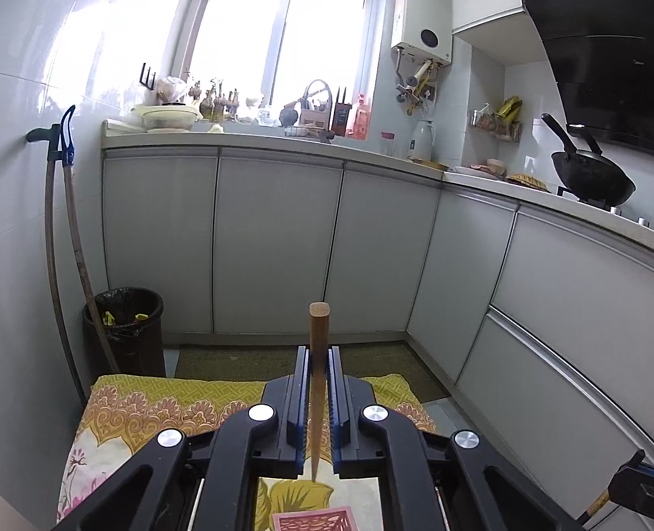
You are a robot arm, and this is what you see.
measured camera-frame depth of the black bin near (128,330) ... 60.9 centimetres
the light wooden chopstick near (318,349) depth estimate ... 11.5 centimetres
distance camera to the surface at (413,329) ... 121.1 centimetres
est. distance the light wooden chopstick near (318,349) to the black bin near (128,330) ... 71.4 centimetres
